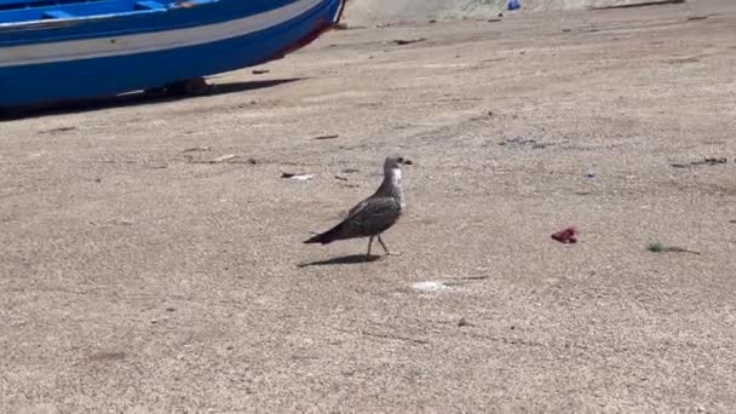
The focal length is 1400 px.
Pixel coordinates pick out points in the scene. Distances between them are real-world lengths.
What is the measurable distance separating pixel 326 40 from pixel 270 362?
2215 centimetres

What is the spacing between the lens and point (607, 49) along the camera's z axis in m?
19.8

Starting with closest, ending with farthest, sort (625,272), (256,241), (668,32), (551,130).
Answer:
1. (625,272)
2. (256,241)
3. (551,130)
4. (668,32)

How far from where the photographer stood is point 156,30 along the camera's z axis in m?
18.8

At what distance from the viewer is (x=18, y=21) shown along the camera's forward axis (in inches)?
757

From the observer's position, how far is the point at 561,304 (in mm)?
7051

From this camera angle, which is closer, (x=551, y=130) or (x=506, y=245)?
(x=506, y=245)

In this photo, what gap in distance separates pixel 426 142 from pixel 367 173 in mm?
1493

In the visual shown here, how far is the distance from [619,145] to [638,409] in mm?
6356

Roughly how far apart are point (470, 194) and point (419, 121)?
3.76 metres

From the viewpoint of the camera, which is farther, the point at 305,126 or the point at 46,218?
the point at 305,126

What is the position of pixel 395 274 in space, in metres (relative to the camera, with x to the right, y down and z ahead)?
(0.15, 0.38, 7.89)

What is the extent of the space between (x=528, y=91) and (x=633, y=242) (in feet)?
23.6

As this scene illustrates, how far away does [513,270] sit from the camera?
780 centimetres

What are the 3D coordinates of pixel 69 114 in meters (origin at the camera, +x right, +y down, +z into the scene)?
(-3.81, -1.18, 17.83)

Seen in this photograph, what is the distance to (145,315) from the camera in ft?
24.1

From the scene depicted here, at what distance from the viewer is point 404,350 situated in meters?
6.41

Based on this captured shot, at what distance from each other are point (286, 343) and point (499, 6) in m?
26.9

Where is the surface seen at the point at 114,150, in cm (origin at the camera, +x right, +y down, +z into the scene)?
(-246, -54, 1353)

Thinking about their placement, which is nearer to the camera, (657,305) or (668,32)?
(657,305)

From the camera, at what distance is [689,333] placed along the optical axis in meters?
6.44

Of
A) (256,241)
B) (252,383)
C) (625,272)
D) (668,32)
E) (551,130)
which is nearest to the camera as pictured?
(252,383)

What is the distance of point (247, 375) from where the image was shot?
20.2ft
